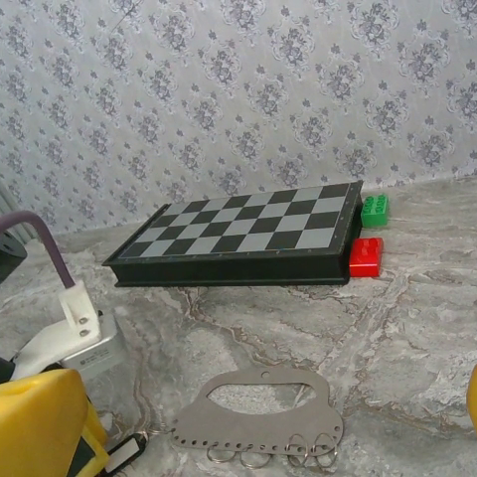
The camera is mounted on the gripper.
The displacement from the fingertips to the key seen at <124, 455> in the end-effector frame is 5.0in to the left, 9.3in down and 5.9in forward.
